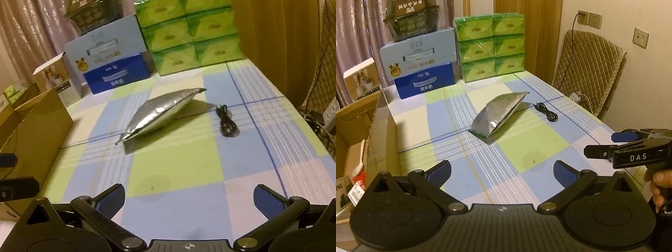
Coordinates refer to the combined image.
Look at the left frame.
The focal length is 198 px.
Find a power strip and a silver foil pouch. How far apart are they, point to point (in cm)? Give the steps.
Power strip: pixel (335, 112), depth ≈ 56.1 cm
Silver foil pouch: pixel (161, 113), depth ≈ 34.4 cm
Offset in the image plane ≈ 57.3 cm
Depth offset = 56.1 - 34.4 = 21.7 cm
Straight-line distance = √(offset in the image plane² + depth offset²) = √(57.3² + 21.7²) = 61.3 cm
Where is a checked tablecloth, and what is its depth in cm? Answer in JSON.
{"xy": [179, 167], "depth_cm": 29.7}
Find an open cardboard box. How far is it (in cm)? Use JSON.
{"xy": [35, 128], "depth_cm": 34.5}
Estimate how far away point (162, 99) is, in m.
0.37
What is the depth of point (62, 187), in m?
0.32
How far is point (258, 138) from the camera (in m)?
0.30
